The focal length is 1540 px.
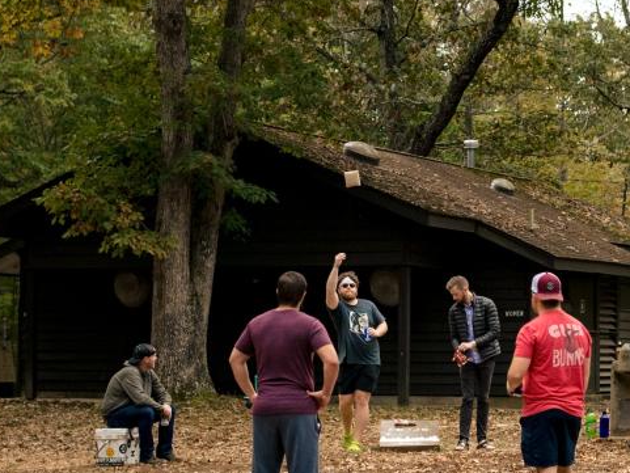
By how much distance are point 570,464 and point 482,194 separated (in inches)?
772

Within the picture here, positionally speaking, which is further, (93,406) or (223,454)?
(93,406)

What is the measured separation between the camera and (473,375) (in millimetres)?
16192

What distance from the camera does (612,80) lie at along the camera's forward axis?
146 feet

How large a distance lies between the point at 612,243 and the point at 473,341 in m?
14.5

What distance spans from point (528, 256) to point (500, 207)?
12.6 ft

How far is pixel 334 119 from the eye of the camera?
36181 millimetres

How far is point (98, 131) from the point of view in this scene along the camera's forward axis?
82.7 feet

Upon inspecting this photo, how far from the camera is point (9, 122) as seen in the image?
3919 centimetres

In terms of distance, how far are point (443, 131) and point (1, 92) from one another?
11.8 meters

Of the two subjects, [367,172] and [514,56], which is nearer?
[367,172]

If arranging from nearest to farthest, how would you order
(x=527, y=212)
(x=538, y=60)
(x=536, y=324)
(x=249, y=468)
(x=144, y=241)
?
(x=536, y=324), (x=249, y=468), (x=144, y=241), (x=527, y=212), (x=538, y=60)

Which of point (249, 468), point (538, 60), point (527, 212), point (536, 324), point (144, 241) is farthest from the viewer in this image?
point (538, 60)

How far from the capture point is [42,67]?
131ft

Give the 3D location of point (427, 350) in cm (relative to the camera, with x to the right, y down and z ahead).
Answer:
(195, 197, 2664)

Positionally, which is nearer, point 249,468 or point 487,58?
point 249,468

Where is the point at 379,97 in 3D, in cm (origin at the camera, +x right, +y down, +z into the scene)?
(152, -330, 3642)

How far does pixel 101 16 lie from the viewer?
39.3 m

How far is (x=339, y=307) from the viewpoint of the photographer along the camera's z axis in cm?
1628

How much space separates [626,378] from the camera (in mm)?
17511

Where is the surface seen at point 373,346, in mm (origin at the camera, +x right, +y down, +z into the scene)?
(634, 1178, 16547)

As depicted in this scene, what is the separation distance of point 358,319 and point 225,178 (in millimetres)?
7469

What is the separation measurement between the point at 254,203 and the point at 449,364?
438 centimetres
